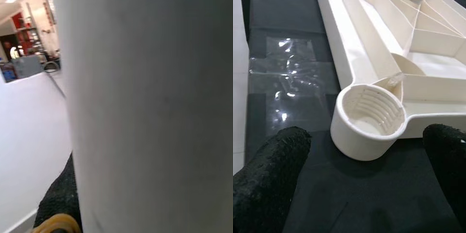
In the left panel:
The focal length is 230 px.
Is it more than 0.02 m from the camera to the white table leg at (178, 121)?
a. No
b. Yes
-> b. Yes
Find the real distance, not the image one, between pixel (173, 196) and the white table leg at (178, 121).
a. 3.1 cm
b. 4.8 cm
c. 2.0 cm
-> c. 2.0 cm
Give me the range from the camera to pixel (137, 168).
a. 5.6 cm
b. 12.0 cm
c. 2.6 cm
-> a. 5.6 cm
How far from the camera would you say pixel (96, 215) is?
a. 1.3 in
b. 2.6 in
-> b. 2.6 in
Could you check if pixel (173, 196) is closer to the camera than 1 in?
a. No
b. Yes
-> a. No
